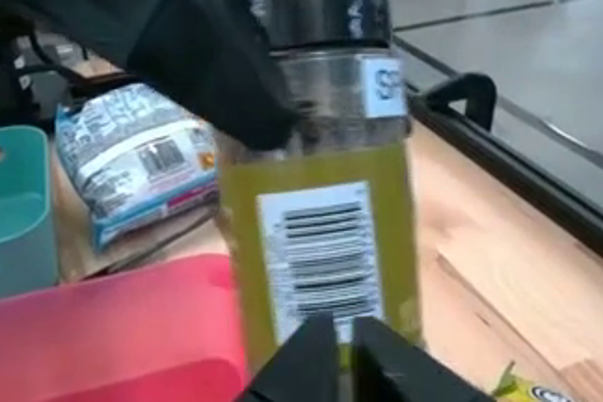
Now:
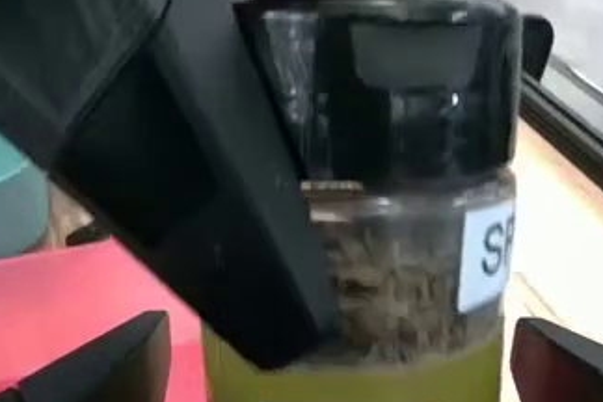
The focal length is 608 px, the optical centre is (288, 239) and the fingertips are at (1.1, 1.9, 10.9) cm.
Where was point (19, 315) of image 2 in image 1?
[41, 343]
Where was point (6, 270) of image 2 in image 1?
[33, 302]
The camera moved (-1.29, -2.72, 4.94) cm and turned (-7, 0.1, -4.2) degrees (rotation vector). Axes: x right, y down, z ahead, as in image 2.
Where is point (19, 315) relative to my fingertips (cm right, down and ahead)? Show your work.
Same point in image 1: (41, 343)
Lens distortion: small
Without the rotation = (41, 343) rotated by (7, -0.1, 4.2) degrees = (38, 250)
Parallax in y = 250 − 315 = -65 px
Pixels from centre = 250 − 239 = 11 px
Depth = (focal length × move down − pixels from centre × move ahead) / parallax = (608 × (-2.72) − 11 × 4.94) / (-65) = (-1653.76 − 54.34) / (-65) = -1708.1 / (-65) = 26.3 cm
Right of the camera = (x − centre x) × depth / focal length = (19 − 288) × 26.3 / 608 = -11.6 cm
Down from the camera = (y − centre y) × depth / focal length = (315 − 239) × 26.3 / 608 = 3.3 cm
From the fingertips = (right, down, depth) − fingertips = (-11.6, 3.3, 26.3) − (1.1, 1.9, 10.9) = (-12.7, 1.4, 15.4) cm
Is that point where the fingertips would close? no
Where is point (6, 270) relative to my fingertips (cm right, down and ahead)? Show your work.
Same point in image 1: (33, 302)
Lens distortion: small
Without the rotation = (33, 302) rotated by (7, -0.1, 4.2) degrees = (31, 209)
Parallax in y = 209 − 270 = -61 px
Pixels from centre = 209 − 239 = -30 px
Depth = (focal length × move down − pixels from centre × move ahead) / parallax = (608 × (-2.72) − (-30) × 4.94) / (-61) = (-1653.76 − (-148.2)) / (-61) = -1505.56 / (-61) = 24.7 cm
Right of the camera = (x − centre x) × depth / focal length = (6 − 288) × 24.7 / 608 = -11.5 cm
Down from the camera = (y − centre y) × depth / focal length = (270 − 239) × 24.7 / 608 = 1.3 cm
From the fingertips = (right, down, depth) − fingertips = (-11.5, 1.3, 24.7) − (1.1, 1.9, 10.9) = (-12.6, -0.6, 13.8) cm
Is that point where the fingertips would close? no
